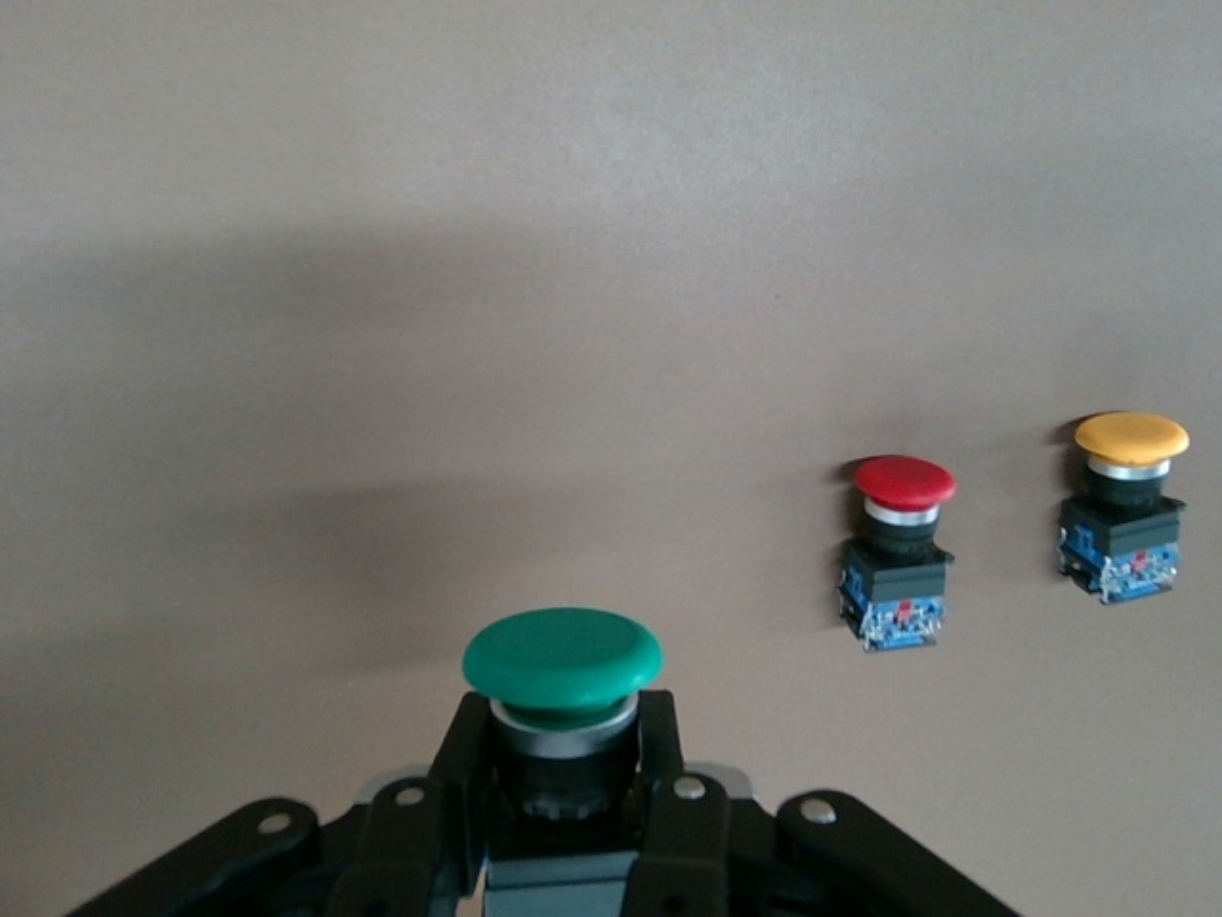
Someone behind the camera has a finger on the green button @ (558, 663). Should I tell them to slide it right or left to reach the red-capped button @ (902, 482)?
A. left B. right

B

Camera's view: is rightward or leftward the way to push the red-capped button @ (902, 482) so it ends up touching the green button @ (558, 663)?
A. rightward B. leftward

B

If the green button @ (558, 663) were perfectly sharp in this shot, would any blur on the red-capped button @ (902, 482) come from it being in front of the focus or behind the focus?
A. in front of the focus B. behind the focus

B

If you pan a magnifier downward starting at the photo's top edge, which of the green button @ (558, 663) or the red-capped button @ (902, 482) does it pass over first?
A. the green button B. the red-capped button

B

